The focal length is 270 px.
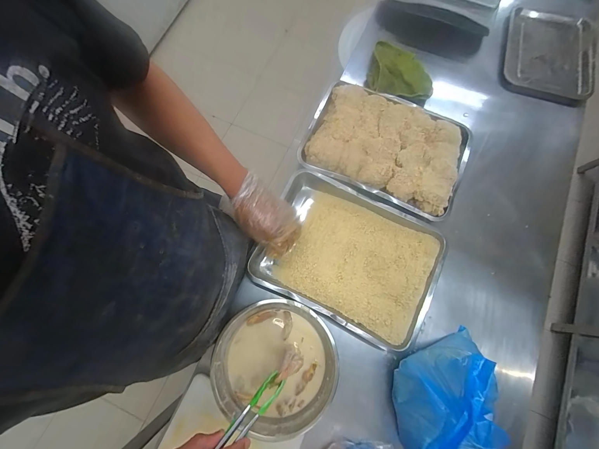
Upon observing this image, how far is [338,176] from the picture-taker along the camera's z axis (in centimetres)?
62.8

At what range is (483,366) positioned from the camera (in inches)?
15.72

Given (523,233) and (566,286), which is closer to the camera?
(523,233)

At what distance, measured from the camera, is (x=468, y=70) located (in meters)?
0.791

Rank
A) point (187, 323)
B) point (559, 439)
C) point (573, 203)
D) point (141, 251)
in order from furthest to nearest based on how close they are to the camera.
point (573, 203) > point (559, 439) > point (187, 323) > point (141, 251)

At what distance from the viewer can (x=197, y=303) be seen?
335 mm

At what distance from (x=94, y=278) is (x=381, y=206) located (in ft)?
1.760

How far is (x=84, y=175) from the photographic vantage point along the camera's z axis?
0.194 metres

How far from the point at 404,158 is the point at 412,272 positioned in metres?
0.267

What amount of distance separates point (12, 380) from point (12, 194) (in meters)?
0.125

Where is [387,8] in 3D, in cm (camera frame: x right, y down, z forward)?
(26.7, -65.4, 81.2)

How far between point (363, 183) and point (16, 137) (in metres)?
0.561

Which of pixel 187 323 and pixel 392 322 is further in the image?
pixel 392 322

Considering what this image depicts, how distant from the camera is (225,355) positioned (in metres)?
0.517

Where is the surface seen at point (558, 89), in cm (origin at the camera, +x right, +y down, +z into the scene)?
(74.4, -38.8, 76.9)

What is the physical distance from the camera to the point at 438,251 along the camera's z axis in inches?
23.30

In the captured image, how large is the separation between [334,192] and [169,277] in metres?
0.440

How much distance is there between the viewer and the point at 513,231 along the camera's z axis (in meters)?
0.655

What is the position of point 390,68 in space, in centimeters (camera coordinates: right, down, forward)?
(24.9, -43.0, 73.7)

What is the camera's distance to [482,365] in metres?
0.400

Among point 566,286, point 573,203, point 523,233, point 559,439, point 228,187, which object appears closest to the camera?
point 228,187

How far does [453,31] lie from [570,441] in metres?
1.717

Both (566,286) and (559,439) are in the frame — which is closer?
(559,439)
